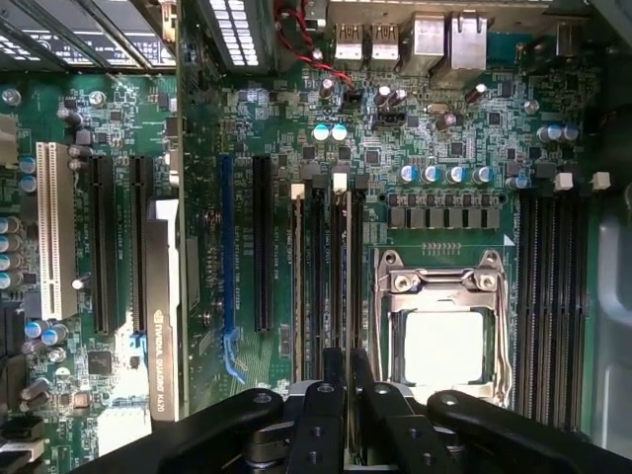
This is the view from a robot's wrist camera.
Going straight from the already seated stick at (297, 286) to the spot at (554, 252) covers 143 mm.
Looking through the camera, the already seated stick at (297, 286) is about 197 mm away.
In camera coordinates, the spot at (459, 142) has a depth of 208 mm.
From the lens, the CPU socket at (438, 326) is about 205 mm away.
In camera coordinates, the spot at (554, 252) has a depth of 213 mm.
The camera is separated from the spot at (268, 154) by 201 mm.
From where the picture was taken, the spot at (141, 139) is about 200 mm away.
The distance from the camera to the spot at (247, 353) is 208 mm.
